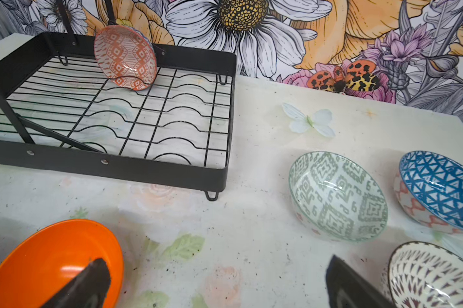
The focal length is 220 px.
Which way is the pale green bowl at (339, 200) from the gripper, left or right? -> Confirmed: right.
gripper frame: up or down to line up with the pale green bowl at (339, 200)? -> It's down in the gripper's frame.
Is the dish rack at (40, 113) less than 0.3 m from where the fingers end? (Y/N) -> N
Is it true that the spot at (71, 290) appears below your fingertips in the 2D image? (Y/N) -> Y.
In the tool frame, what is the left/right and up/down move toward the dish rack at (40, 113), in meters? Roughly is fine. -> It's 0.31 m left and 0.04 m down in the gripper's frame.
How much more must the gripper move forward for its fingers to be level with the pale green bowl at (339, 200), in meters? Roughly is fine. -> 0.19 m forward.
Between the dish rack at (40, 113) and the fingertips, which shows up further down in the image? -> The fingertips are further down in the image.
